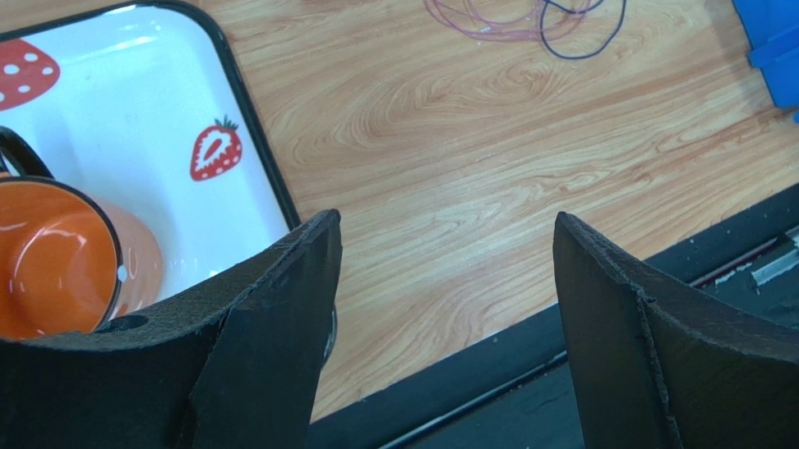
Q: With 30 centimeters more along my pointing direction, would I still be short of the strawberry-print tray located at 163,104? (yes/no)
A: No
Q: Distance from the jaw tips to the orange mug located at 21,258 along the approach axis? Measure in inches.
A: The orange mug located at 21,258 is 2.5 inches ahead.
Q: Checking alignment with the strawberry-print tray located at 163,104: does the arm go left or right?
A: The answer is left.
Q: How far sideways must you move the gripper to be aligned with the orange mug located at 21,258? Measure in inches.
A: For the orange mug located at 21,258: 9.5 inches left.
